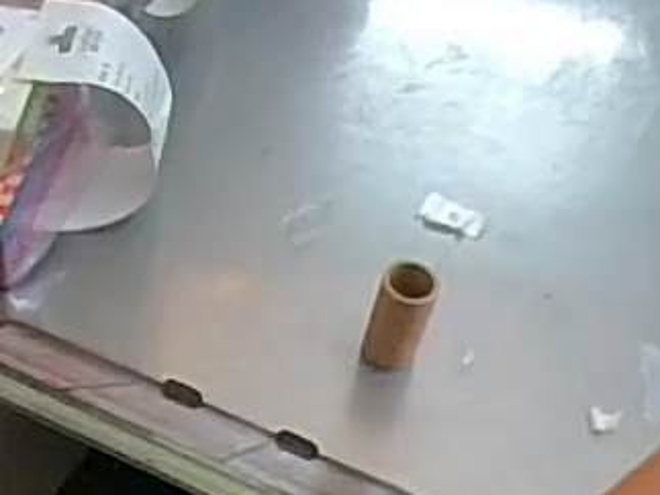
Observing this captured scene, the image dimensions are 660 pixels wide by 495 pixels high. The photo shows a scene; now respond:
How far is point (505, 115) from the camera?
2.820ft

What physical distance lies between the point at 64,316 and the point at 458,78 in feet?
1.204

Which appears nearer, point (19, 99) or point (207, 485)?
point (207, 485)

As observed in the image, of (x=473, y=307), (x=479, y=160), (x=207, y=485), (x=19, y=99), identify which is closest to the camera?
(x=207, y=485)

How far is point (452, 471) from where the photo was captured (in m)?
0.652

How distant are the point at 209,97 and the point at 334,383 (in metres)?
0.236

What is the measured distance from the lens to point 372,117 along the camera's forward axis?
834 millimetres

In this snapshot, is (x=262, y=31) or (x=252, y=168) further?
(x=262, y=31)

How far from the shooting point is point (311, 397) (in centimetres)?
66.1

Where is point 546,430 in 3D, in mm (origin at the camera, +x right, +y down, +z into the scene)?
(120, 102, 677)

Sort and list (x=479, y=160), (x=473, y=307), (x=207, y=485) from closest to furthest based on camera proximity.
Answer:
(x=207, y=485)
(x=473, y=307)
(x=479, y=160)

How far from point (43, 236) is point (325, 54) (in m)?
0.276

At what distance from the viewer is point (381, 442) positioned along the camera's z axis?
0.653m

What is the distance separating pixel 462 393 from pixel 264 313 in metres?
0.123

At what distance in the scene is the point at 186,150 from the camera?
75.9 cm

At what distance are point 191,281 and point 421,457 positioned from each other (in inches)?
6.64

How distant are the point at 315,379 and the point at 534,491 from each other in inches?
5.17

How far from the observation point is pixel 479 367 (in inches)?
27.40

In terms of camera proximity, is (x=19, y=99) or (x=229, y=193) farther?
(x=229, y=193)

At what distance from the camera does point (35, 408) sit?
48.4 centimetres

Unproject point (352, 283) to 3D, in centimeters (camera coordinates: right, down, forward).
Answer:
(1.3, 2.2, 72.2)

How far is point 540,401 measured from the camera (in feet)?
2.248

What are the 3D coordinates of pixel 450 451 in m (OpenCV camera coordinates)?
(0.065, 0.111, 0.659)
